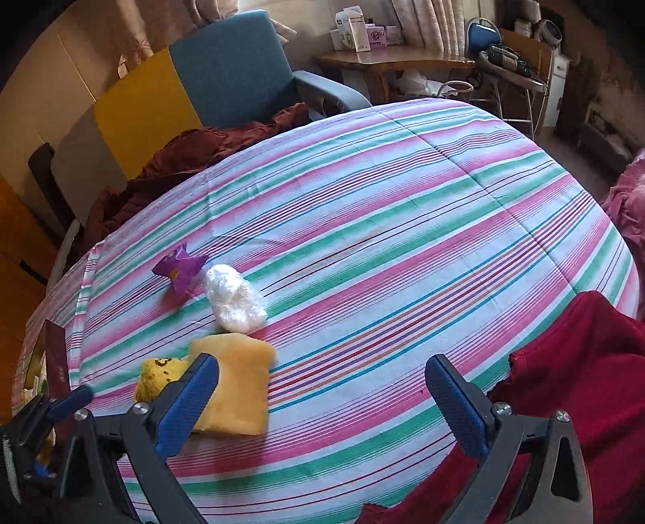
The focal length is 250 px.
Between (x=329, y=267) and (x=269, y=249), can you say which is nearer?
(x=329, y=267)

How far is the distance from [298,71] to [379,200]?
0.878 m

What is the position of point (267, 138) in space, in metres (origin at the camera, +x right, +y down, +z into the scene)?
(-0.119, -0.315, 0.466)

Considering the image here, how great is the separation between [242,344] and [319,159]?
0.270 metres

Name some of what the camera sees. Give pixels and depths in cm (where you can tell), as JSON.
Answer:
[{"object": "chair", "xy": [226, 77]}, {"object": "purple wrapper", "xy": [179, 270], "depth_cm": 23.8}, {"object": "red cloth", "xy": [585, 371]}, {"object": "white wad", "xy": [234, 298], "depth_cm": 19.4}, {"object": "sponge block", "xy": [242, 387], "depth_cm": 15.3}]

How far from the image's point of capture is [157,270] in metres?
0.247

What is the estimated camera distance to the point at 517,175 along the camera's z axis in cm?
23.6

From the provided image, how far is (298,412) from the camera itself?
6.52 inches

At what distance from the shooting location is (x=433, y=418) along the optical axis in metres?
0.141

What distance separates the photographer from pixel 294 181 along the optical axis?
30.4cm

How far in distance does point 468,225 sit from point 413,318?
119 millimetres

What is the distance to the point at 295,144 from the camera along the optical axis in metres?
0.354

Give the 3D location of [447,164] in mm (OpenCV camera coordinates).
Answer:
(164, -153, 267)

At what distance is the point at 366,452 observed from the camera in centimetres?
14.0

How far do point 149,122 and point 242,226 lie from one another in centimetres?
79.7

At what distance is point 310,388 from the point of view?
0.572ft

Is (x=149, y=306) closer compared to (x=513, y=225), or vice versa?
(x=513, y=225)

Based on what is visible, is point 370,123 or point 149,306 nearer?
point 149,306
